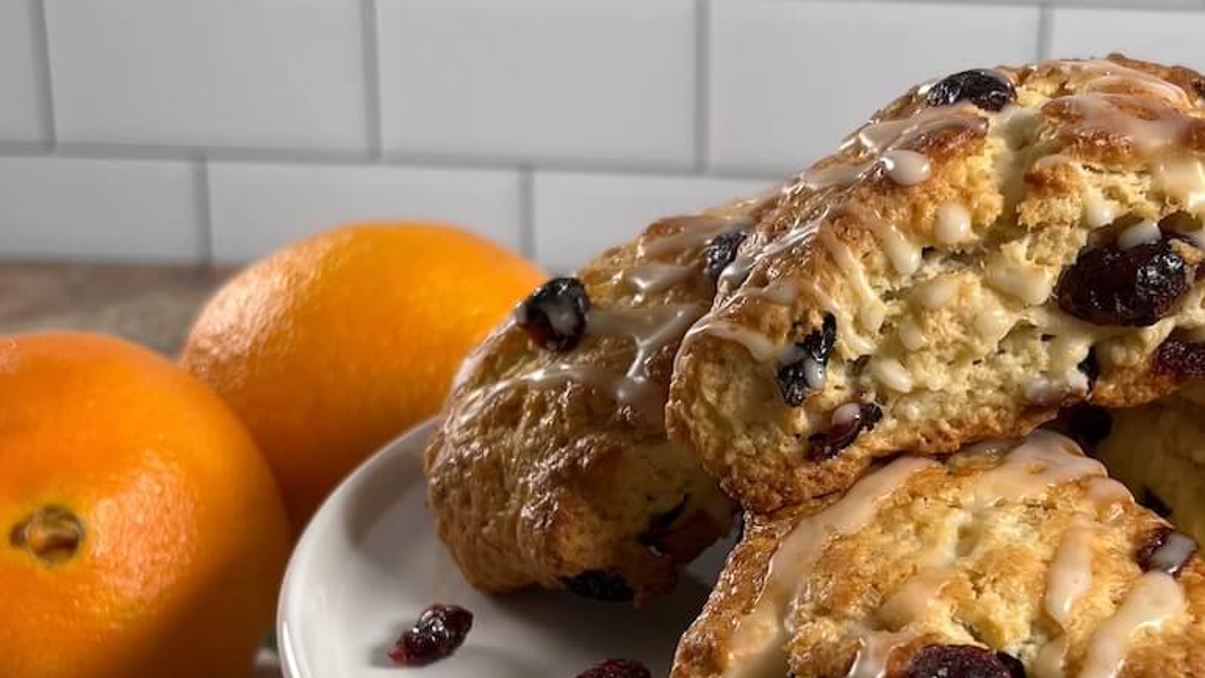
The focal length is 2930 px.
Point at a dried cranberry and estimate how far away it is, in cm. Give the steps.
Position in the image: (1127, 281)
Edge pixels: (1057, 298), (1199, 266)
Apparent size = √((1199 - 1057)² + (298 - 266)²) = 146 px
Physical size ≈ 2.7 cm
Depth = focal length × physical size / apparent size = 2930 × 2.7 / 146 = 54.2 cm
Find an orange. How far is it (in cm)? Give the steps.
Position in the image: (349, 342)
Edge pixels: (233, 409), (504, 248)
Apparent size = √((504 - 233)² + (409 - 248)²) = 315 px
Physical size ≈ 7.7 cm
Depth = focal length × physical size / apparent size = 2930 × 7.7 / 315 = 71.6 cm
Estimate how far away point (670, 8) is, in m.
1.032
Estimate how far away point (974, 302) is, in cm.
55.1
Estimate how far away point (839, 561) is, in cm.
54.8
